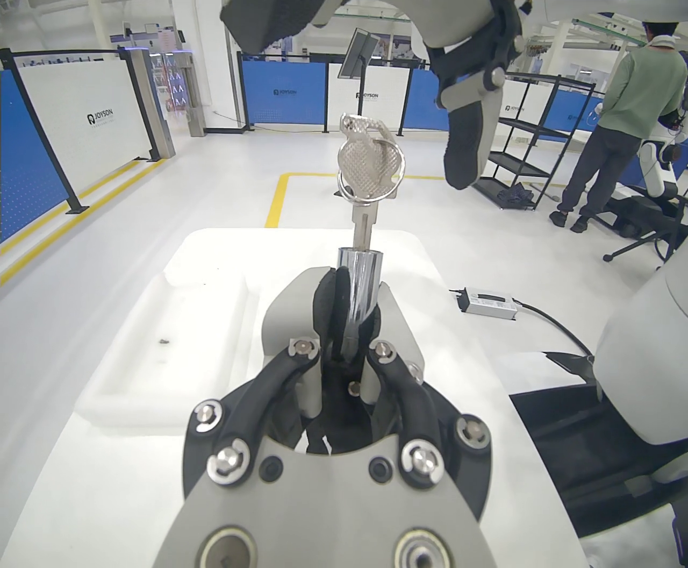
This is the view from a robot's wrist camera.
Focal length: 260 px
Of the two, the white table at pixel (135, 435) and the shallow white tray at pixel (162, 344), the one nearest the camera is the white table.
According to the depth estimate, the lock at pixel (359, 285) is 10.6 cm from the camera.
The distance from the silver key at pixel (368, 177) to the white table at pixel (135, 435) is 39.2 cm.
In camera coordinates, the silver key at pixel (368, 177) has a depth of 10.4 cm.
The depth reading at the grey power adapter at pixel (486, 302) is 133.8 cm.
